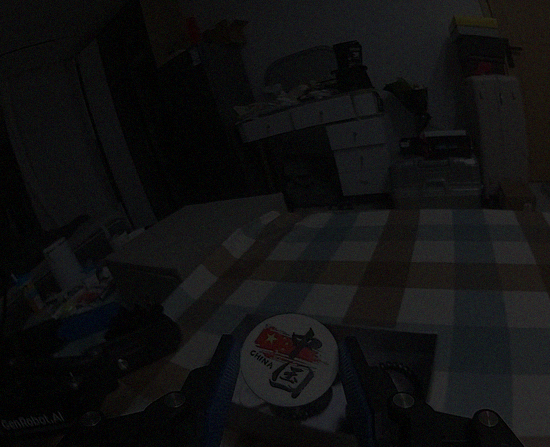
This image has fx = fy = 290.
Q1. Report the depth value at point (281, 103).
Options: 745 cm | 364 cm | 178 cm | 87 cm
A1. 178 cm

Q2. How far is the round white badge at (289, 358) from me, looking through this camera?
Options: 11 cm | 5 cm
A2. 11 cm

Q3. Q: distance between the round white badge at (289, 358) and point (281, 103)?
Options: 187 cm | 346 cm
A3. 187 cm

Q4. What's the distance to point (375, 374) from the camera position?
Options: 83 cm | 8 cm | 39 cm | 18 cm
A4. 8 cm

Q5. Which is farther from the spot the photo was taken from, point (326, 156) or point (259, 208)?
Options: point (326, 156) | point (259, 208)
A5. point (326, 156)

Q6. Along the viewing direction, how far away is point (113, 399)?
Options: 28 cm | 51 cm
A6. 28 cm

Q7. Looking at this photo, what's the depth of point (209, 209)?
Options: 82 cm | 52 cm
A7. 82 cm

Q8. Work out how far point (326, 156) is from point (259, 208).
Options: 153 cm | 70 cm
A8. 153 cm

